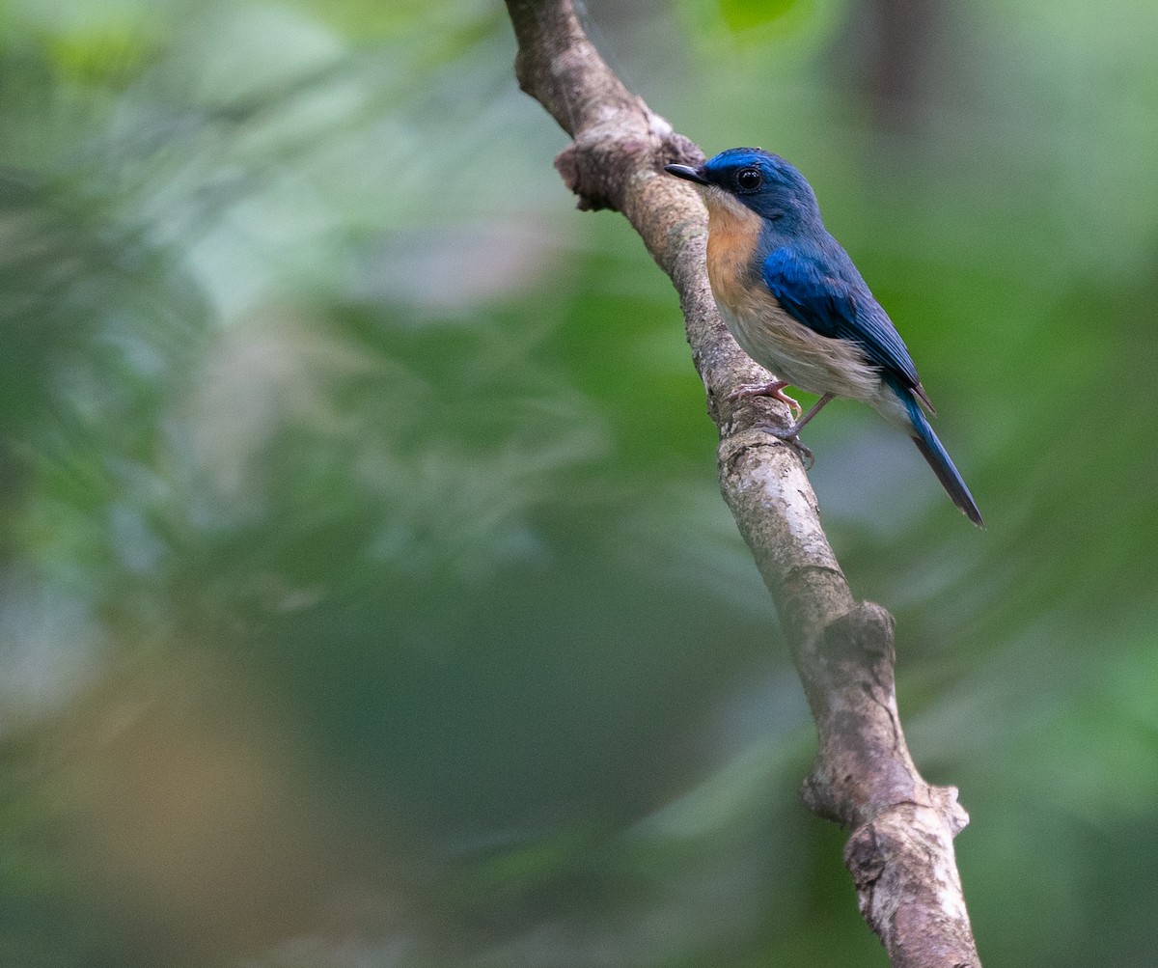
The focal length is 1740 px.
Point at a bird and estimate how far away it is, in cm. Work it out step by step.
Pixel: (806, 305)
Edge pixels: (705, 162), (977, 523)
Apparent span = sqrt((977 - 705)**2 + (523 - 162)**2) = 452 px
Actual span ~ 12.3 cm
Distance from the camera = focal length * actual span / apparent span = 1740 * 12.3 / 452 = 47.3 cm
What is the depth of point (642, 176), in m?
0.487
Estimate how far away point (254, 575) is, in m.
0.278
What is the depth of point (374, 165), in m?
0.414
